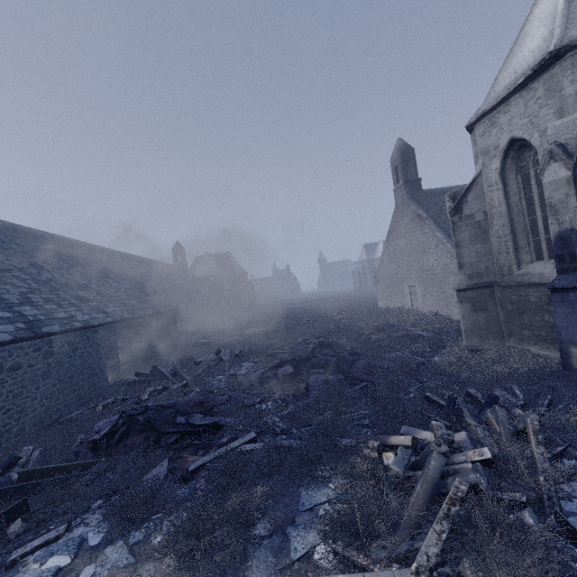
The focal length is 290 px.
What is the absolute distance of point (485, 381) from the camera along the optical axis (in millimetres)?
6609

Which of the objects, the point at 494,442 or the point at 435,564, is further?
the point at 494,442

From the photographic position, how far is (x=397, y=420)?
5570 millimetres

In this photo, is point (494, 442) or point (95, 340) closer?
point (494, 442)

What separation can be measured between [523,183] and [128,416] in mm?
12369

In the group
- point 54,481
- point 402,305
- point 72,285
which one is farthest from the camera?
point 402,305

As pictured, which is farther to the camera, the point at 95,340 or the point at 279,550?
the point at 95,340

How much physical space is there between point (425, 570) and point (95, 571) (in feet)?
12.6

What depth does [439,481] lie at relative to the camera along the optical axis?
12.1 ft

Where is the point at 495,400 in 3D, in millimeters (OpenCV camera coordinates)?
(3774, 2047, 5262)

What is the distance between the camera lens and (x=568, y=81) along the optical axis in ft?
21.7

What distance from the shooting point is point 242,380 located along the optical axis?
30.9ft

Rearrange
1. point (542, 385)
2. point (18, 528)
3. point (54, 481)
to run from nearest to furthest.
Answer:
point (18, 528) → point (54, 481) → point (542, 385)

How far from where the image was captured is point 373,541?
3.18 meters

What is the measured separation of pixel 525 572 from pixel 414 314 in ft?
56.0

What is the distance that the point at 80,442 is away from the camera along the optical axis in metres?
6.31

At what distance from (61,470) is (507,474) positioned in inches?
289

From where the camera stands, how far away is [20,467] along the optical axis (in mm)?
5848

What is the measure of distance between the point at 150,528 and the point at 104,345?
10.6 metres

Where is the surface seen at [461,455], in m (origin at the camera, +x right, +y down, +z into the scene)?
(2.46, 2.38, 4.11)

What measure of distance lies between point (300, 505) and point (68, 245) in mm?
23001

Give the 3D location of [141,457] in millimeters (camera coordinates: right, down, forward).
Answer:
(-2770, 3177, 5422)

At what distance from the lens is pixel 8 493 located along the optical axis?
4.61m
